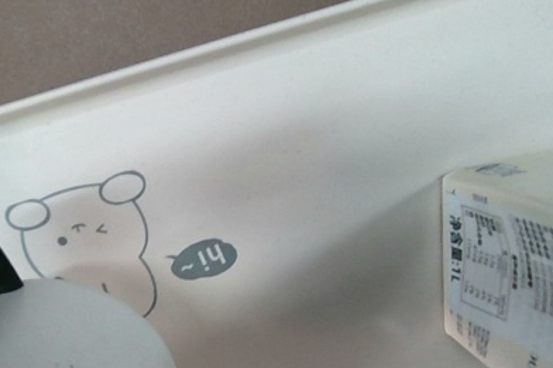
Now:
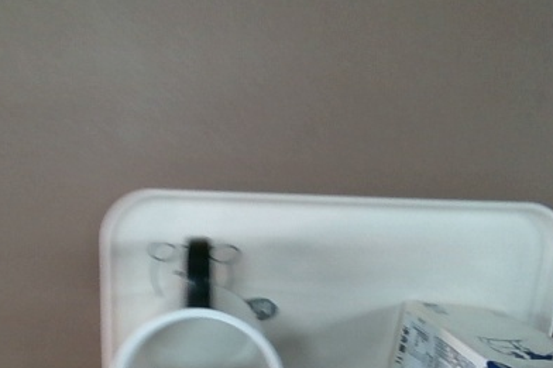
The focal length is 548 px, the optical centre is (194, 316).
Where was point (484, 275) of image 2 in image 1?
out of view
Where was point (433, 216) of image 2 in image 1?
[456, 7]
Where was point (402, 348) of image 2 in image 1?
[457, 254]
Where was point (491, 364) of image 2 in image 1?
out of view
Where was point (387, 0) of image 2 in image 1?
out of view
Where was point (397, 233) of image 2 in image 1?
[397, 60]
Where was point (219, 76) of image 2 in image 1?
out of view
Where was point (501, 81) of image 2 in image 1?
out of view
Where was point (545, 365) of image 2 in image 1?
out of view
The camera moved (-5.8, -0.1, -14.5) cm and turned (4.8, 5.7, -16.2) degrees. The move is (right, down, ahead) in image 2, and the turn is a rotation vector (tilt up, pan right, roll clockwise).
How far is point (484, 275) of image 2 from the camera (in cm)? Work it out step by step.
Same point in image 1: out of view, so can't triangulate
Estimated depth ≈ 36.8 cm
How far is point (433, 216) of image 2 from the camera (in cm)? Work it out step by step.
Same point in image 1: (456, 7)
Lens distortion: small
With the camera's turn undone = (456, 7) rotated by (-4.8, -5.7, 16.2) degrees = (447, 147)
Shift in y = 147 - 216 = -69 px
Pixels from centre = 147 - 316 = -169 px
Depth = (focal length · move down - pixels from centre · move ahead) / shift = (548 · (-0.1) - (-169) · (-14.5)) / (-69) = (-54.8 - 2450.5) / (-69) = -2505.3 / (-69) = 36.3 cm
